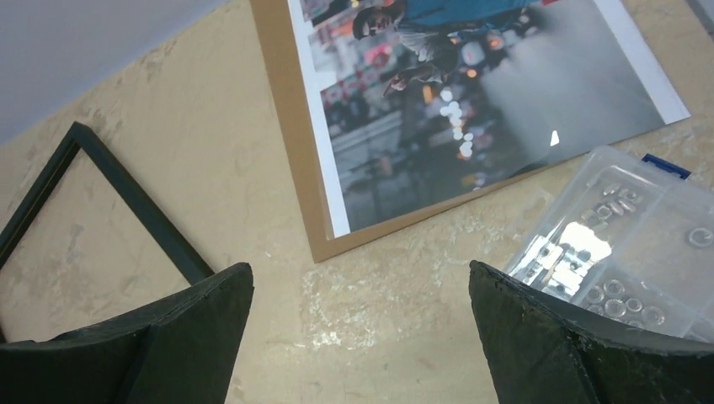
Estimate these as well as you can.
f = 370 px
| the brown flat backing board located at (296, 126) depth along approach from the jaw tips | 26.4 cm. |
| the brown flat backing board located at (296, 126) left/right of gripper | Left. |
